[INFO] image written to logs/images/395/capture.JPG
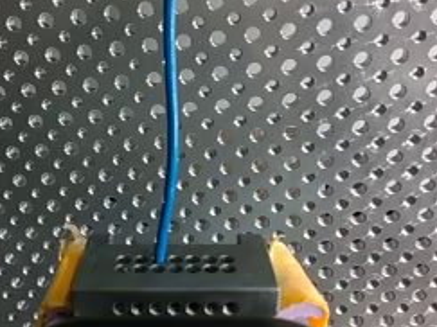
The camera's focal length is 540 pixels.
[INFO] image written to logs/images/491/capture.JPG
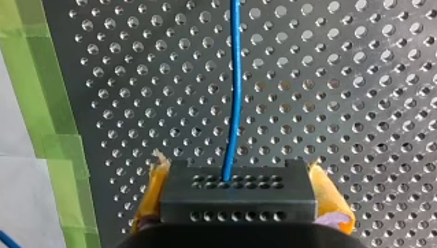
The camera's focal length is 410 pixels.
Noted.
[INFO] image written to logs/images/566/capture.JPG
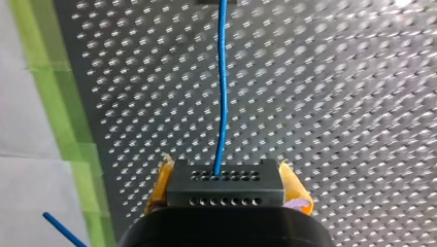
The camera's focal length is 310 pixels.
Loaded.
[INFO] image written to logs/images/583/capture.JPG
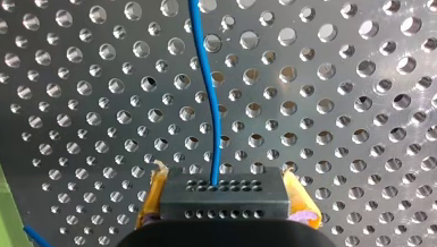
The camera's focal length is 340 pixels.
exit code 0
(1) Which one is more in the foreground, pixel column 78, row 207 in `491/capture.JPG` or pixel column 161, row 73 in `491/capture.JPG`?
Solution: pixel column 161, row 73 in `491/capture.JPG`
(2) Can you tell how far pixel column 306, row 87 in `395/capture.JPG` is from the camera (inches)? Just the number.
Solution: 12.9
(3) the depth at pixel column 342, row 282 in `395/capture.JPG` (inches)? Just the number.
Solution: 14.9
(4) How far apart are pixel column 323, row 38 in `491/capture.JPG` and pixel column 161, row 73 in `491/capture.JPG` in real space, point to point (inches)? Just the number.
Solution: 5.4
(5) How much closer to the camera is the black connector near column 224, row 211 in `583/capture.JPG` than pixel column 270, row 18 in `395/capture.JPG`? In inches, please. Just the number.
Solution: 7.8
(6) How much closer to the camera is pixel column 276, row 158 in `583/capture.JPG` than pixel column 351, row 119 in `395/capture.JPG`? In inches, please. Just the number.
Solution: 4.8
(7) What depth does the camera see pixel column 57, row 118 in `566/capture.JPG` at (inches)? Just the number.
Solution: 15.1
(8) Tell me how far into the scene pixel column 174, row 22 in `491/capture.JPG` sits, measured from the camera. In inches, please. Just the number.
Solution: 13.2
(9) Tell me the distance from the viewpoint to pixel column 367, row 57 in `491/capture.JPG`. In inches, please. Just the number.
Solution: 12.6
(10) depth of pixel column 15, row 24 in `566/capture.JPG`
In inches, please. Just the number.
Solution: 13.4
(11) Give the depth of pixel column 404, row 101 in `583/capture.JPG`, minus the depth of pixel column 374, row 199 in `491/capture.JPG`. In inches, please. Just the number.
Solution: -7.1
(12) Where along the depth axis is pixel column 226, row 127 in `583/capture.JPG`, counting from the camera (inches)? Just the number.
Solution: 8.1
